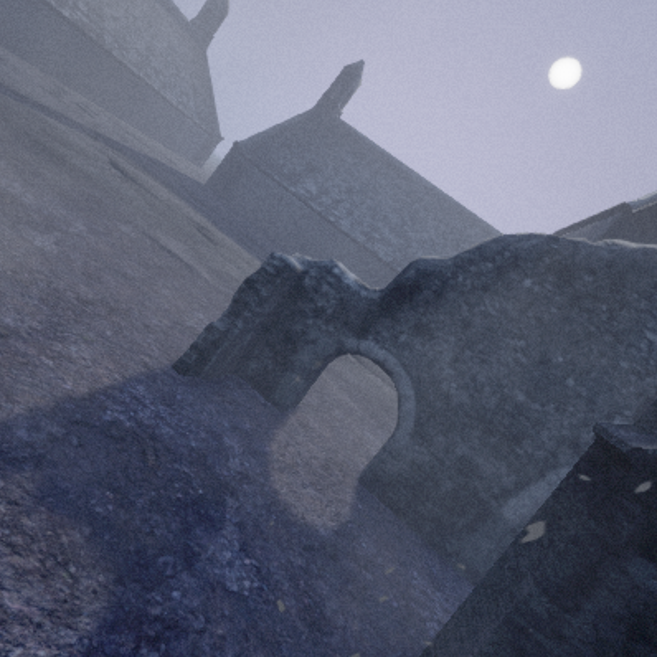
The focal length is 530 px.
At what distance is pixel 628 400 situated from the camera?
603 cm

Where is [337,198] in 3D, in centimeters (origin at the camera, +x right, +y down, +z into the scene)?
(52, -799, 3151)

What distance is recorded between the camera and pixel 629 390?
6.03 metres

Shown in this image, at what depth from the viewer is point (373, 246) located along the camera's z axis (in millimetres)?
30224

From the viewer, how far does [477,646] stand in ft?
10.5

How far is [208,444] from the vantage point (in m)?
4.95

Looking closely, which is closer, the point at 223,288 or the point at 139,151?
the point at 223,288

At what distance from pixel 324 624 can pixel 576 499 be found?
1959mm

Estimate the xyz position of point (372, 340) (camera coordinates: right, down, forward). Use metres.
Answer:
(0.54, 0.12, 6.67)

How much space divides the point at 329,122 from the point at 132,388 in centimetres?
3423

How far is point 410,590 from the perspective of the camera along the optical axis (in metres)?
5.24

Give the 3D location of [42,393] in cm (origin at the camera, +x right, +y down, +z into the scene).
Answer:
(-212, 46, 389)

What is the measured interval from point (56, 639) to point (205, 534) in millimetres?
1402

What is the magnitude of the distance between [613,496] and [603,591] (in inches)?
20.4

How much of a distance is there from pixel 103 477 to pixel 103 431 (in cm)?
51

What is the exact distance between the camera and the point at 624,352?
604 cm

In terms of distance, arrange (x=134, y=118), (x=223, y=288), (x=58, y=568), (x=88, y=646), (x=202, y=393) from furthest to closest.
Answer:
1. (x=134, y=118)
2. (x=223, y=288)
3. (x=202, y=393)
4. (x=58, y=568)
5. (x=88, y=646)

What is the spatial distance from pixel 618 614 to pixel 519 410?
11.1ft

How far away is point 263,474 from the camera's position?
5.18 m

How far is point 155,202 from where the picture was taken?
566 inches

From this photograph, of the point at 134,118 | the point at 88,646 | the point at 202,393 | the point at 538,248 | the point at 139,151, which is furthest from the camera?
the point at 134,118

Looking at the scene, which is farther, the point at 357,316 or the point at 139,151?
the point at 139,151

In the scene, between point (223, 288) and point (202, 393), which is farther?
point (223, 288)
